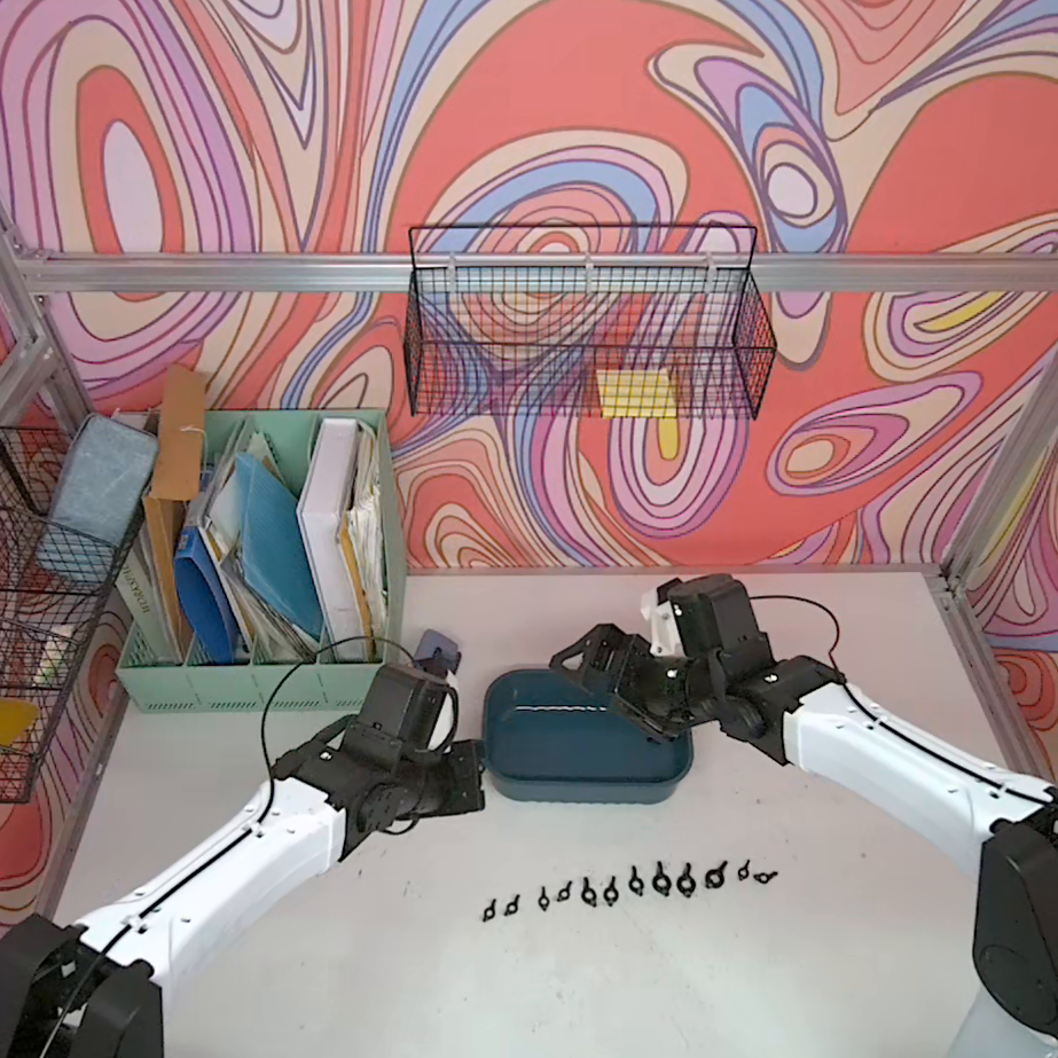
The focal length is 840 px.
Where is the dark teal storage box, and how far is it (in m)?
(543, 742), 1.043 m
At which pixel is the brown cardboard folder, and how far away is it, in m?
(178, 479), 0.857 m
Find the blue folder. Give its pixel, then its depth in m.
(277, 570), 0.976 m
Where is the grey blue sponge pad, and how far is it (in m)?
(109, 461), 0.820 m
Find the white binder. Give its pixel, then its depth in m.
(342, 493), 0.943 m
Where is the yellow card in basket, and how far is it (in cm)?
(0, 721), 68.9 cm
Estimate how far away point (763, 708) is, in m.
0.647
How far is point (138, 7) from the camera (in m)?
0.750
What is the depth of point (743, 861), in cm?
94.1
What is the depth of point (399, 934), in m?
0.907
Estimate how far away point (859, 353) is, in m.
1.015
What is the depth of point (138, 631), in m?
1.056
